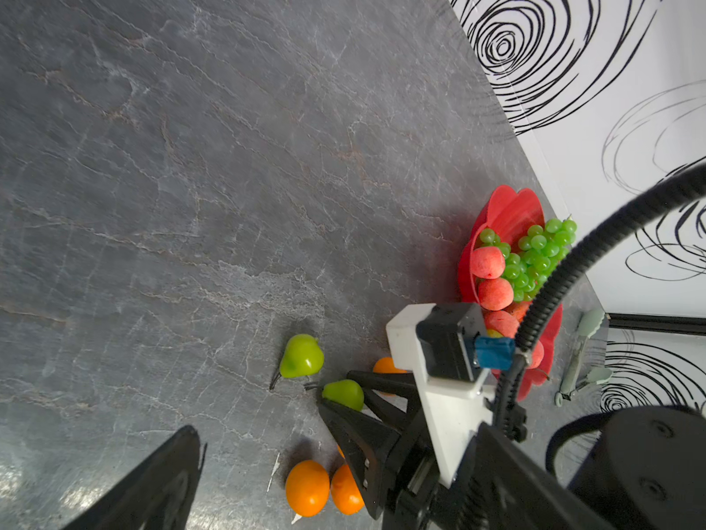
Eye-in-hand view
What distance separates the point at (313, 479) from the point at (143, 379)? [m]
0.134 meters.

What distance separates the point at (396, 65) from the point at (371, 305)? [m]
0.250 meters.

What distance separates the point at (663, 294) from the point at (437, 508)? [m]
0.864 meters.

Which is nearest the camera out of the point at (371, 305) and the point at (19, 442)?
The point at (19, 442).

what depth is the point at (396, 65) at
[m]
0.334 meters.

